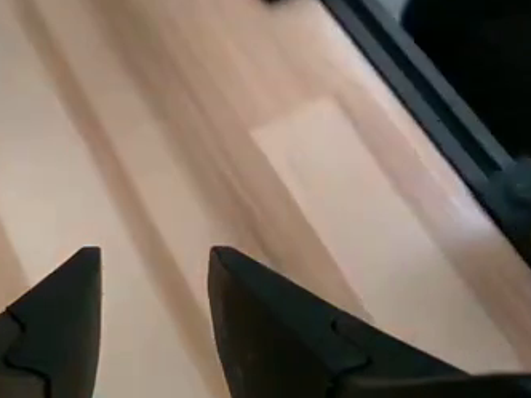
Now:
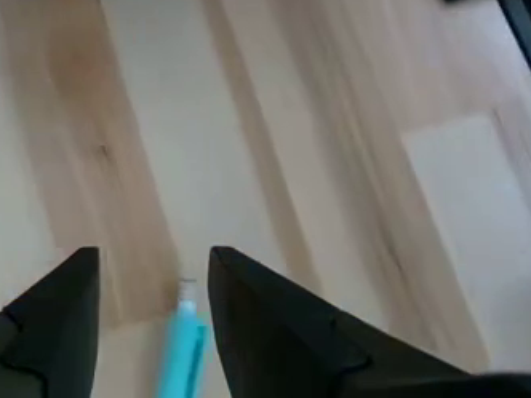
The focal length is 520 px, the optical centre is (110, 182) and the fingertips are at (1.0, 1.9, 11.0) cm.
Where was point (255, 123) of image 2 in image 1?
[101, 143]
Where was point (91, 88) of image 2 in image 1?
out of view
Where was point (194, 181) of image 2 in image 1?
[44, 212]
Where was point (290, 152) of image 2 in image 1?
[142, 164]
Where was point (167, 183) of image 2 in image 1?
[15, 220]
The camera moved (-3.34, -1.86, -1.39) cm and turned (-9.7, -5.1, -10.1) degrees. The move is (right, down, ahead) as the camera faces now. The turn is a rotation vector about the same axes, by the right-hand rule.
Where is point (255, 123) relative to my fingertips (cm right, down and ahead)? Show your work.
Match in image 1: (101, 143)
Lens distortion: small
With the camera's turn undone = (101, 143) rotated by (9.7, 5.1, 10.1) degrees = (163, 56)
Parallax in x = 163 - 255 = -92 px
Pixels from centre = 163 - 110 = 53 px
Depth = (focal length × move right - pixels from centre × move ahead) / parallax = (520 × (-3.34) - 53 × (-1.39)) / (-92) = (-1736.8 - (-73.67)) / (-92) = -1663.13 / (-92) = 18.1 cm
Right of the camera = (x - centre x) × depth / focal length = (255 - 110) × 18.1 / 520 = 5.0 cm
Down from the camera = (y - centre y) × depth / focal length = (123 - 182) × 18.1 / 520 = -2.1 cm
From the fingertips = (right, down, depth) - fingertips = (5.0, -2.1, 18.1) - (1.0, 1.9, 11.0) = (4.0, -4.0, 7.1) cm
Would the fingertips close on that exact spot? no
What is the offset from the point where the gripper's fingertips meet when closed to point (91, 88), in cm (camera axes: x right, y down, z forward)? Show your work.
Match in image 1: out of view, so can't triangulate
Depth ≈ 18.3 cm
Right of the camera = (x - centre x) × depth / focal length = (91 - 110) × 18.3 / 520 = -0.7 cm
Down from the camera = (y - centre y) × depth / focal length = (88 - 182) × 18.3 / 520 = -3.3 cm
From the fingertips = (right, down, depth) - fingertips = (-0.7, -3.3, 18.3) - (1.0, 1.9, 11.0) = (-1.7, -5.2, 7.3) cm
Would the fingertips close on that exact spot? no
